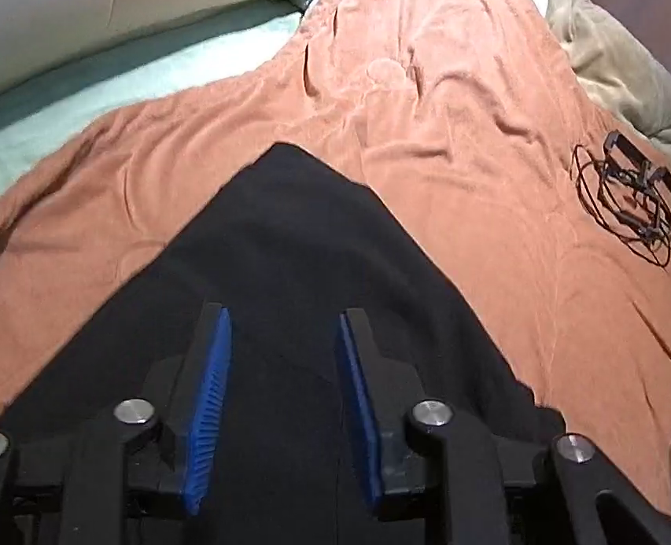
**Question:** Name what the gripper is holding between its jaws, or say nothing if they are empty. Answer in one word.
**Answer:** Nothing

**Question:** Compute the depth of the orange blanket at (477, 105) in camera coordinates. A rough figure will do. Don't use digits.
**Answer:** Five hundred eighty-five millimetres.

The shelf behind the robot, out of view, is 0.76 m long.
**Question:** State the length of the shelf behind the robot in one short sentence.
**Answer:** The shelf behind the robot is 0.76 m long.

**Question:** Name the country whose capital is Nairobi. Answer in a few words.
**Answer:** It is Kenya.

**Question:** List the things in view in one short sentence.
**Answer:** A black cloth, an orange blanket, a coiled black cable, some pale fabric and a gripper with blue pads are in view.

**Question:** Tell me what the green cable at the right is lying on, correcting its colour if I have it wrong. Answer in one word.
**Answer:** Black

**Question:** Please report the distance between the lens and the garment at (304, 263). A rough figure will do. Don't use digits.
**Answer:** Two hundred ninety-five millimetres.

